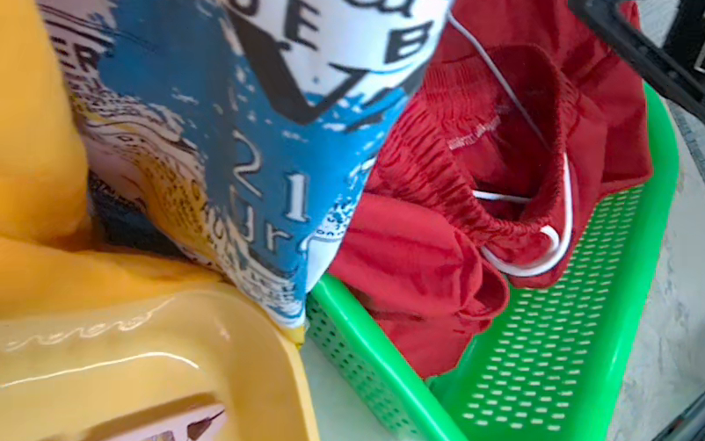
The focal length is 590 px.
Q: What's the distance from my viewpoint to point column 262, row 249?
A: I'd say 16.0 cm.
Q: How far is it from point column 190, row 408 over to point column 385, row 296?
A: Roughly 10.1 cm in a straight line.
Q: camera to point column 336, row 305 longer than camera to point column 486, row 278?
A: no
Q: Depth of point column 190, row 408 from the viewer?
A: Maybe 28.6 cm.
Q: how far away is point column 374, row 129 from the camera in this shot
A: 11.7 cm, roughly.
